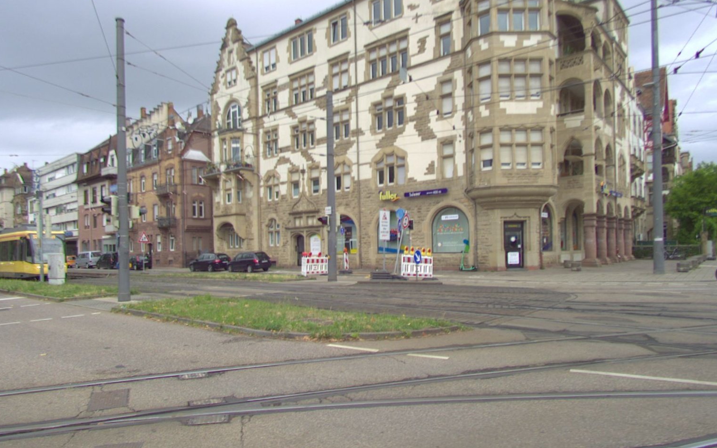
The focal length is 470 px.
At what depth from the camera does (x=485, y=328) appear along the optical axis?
28.5ft

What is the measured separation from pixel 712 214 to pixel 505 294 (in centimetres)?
3648

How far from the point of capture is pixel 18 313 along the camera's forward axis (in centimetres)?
1214

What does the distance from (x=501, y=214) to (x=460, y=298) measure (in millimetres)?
14059

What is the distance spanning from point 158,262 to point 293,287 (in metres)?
37.8

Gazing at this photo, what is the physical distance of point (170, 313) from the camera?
10258 millimetres

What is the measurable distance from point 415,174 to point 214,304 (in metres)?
21.0

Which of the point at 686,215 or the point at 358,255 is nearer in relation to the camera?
the point at 358,255

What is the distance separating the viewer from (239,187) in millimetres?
40755

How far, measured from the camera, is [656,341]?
7.49 meters

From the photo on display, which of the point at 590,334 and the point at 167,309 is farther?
the point at 167,309

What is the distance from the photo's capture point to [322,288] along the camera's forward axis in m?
18.3

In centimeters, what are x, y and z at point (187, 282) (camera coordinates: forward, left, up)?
(2358, 877, -292)

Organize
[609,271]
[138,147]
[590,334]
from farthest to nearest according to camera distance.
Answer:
[138,147], [609,271], [590,334]

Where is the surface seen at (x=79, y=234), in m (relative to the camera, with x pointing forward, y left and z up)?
(65.56, 40.22, -1.46)

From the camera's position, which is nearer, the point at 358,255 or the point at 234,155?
the point at 358,255

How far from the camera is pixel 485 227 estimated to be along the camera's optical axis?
89.4 feet

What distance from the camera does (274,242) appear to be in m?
38.9

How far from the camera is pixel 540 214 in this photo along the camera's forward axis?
27628 mm

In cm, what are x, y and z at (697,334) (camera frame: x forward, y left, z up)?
(784, -537, -170)

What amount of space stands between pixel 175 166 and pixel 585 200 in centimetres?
3823

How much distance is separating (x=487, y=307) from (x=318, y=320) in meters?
4.80

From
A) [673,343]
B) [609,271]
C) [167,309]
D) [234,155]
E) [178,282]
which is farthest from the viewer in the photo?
[234,155]
